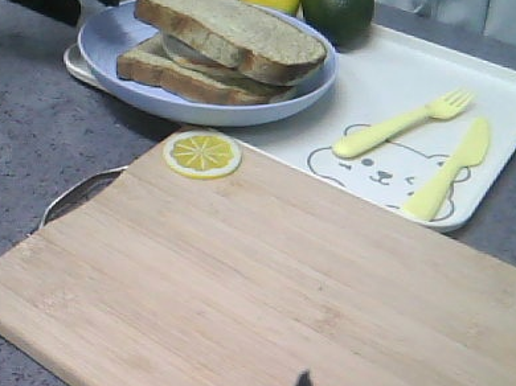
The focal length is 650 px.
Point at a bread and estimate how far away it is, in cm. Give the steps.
Pixel: (146, 64)
Edges: (125, 51), (279, 100)
Size in pixels = sqrt((279 - 125)^2 + (100 - 51)^2) = 162 px
Actual size: about 13.8 cm
Depth = focal length * actual size / size in pixels = 650 * 13.8 / 162 = 55.4 cm
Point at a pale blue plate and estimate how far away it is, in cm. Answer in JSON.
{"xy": [113, 31], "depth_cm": 59.8}
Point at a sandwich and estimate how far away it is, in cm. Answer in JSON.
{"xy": [218, 50], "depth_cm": 50.5}
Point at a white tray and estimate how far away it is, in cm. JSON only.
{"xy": [398, 70], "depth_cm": 61.8}
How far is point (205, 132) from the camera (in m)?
0.50
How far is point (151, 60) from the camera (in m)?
0.55
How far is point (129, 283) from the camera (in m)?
0.40
